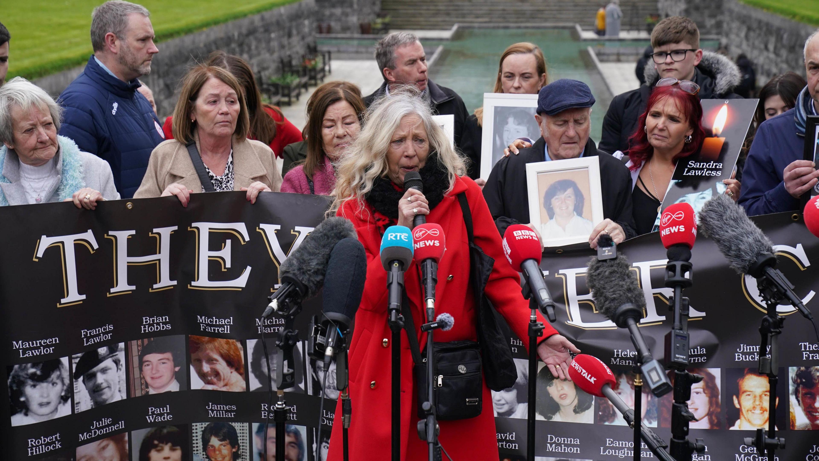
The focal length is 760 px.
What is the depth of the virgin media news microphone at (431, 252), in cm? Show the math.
Edge pixels: (428, 222), (433, 299)
Real span parallel to the image plane ~ 26.5 cm
Span in the image = sqrt((433 - 428)**2 + (299 - 222)**2) = 77 px
Distance from the camera = focal length * real span / span in the image = 760 * 26.5 / 77 = 261.6 cm
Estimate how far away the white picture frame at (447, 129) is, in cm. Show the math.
Edge pixels: (431, 116), (453, 146)
Real span parallel to the image plane ~ 24.6 cm
Span in the image = sqrt((453 - 431)**2 + (146 - 116)**2) = 37 px
Distance from the camera = focal length * real span / span in the image = 760 * 24.6 / 37 = 505.3 cm
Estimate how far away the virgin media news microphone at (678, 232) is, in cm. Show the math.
Edge pixels: (679, 202), (678, 261)
Real span parallel to the image plane ~ 21.0 cm
Span in the image = sqrt((679 - 678)**2 + (261 - 202)**2) = 59 px
Distance from the camera = focal length * real span / span in the image = 760 * 21.0 / 59 = 270.5 cm
